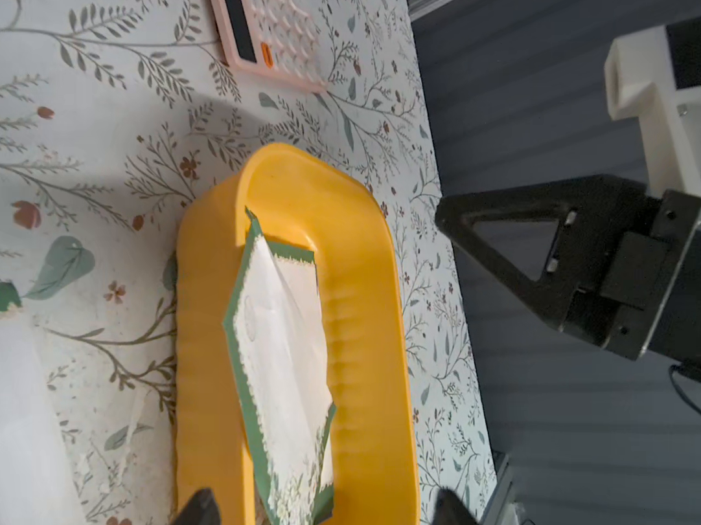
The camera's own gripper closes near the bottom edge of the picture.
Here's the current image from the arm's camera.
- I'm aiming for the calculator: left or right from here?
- Left.
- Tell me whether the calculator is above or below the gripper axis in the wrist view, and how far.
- 8.7cm up.
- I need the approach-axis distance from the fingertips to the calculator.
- About 30.3cm.
